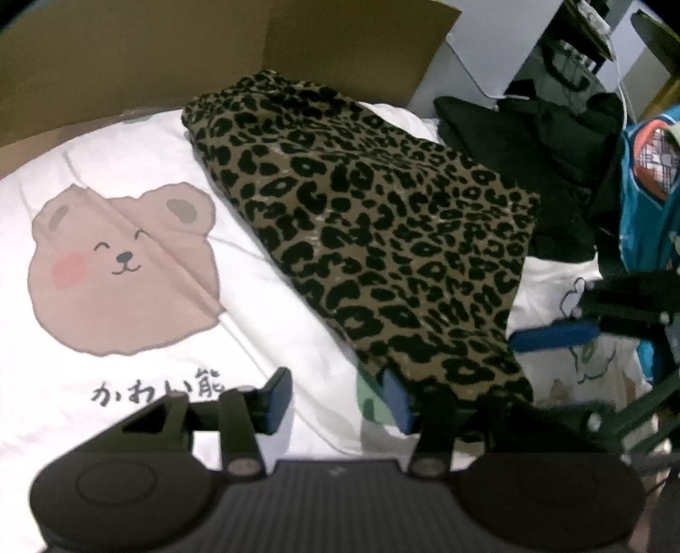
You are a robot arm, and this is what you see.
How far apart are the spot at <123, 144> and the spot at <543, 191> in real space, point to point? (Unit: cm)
They're about 57.4 cm apart.
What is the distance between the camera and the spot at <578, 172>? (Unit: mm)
About 409 mm.
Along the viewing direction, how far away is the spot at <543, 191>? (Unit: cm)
Maybe 39.1 cm.
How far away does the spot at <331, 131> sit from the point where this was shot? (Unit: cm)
I'd say 31.0 cm.
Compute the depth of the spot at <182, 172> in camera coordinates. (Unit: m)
About 0.265 m.
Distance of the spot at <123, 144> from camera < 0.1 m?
no
